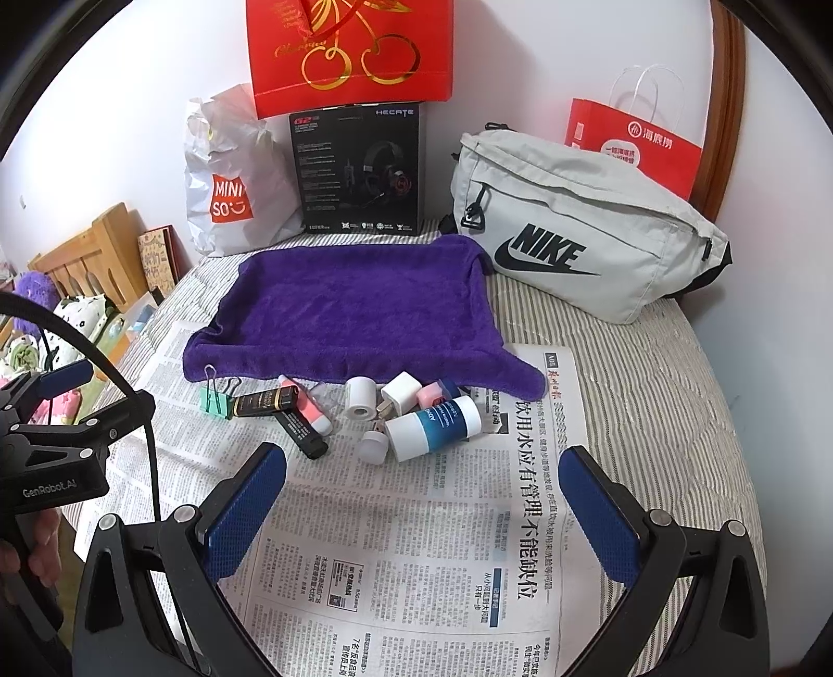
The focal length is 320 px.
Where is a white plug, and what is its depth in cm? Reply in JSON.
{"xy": [400, 392], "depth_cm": 28.3}
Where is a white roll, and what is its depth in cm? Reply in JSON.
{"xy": [361, 399], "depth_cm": 27.5}
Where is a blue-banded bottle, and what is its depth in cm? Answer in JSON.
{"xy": [434, 423], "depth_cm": 25.1}
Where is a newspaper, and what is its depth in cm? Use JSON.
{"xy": [396, 563], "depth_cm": 20.1}
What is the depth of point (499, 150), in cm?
35.2
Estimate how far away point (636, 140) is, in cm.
32.8
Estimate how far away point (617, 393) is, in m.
0.308
